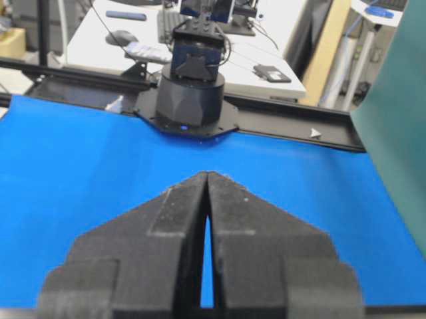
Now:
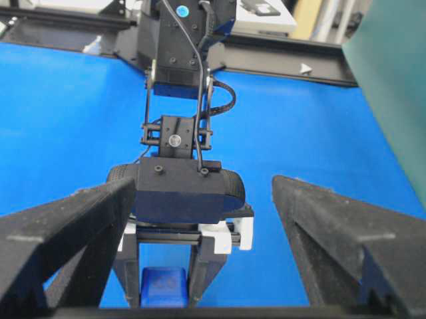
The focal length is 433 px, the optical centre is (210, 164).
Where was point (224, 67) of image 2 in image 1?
[237, 129]
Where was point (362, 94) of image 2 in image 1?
[370, 160]
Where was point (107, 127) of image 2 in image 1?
[124, 181]
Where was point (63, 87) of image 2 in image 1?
[85, 141]
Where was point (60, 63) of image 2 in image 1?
[83, 119]
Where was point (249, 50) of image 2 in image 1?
[262, 114]
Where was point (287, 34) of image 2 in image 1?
[296, 99]
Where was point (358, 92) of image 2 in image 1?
[366, 158]
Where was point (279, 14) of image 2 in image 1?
[290, 81]
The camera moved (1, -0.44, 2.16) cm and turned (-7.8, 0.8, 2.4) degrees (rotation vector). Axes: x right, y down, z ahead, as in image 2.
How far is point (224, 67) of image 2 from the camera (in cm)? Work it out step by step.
Same point in image 1: (237, 129)
Lens distortion: small
With the camera's turn undone = (237, 129) rotated by (7.8, -0.8, -2.4) degrees = (229, 68)
Shift in x = 229 - 224 = 5 px, too small to triangulate
Estimated depth ~ 76.8 cm
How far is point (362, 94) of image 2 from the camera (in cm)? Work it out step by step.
Same point in image 1: (370, 160)
Lens distortion: small
With the camera's turn undone = (370, 160) rotated by (7.8, -0.8, -2.4) degrees = (363, 94)
Shift in x = 363 - 362 = 1 px, too small to triangulate
Estimated depth ~ 78.8 cm
